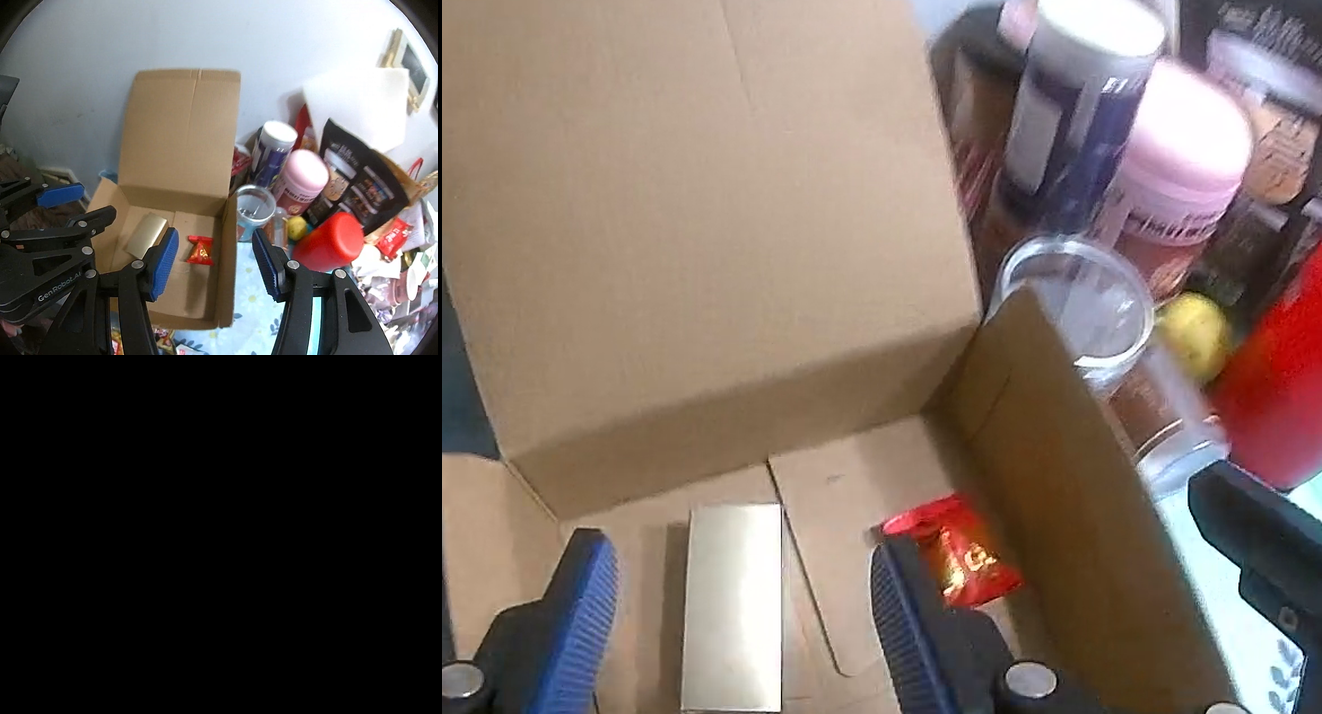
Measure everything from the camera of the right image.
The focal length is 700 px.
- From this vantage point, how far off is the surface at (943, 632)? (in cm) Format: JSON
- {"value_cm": 9.0}
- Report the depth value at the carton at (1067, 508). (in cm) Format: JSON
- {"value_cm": 30.3}
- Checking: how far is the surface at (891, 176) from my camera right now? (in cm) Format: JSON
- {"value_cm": 29.8}
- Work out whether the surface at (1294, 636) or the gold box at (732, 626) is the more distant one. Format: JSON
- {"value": "gold box at (732, 626)"}
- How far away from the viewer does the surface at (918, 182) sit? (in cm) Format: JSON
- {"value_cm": 30.3}
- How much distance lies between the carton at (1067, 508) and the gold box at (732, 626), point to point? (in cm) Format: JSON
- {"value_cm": 15.8}
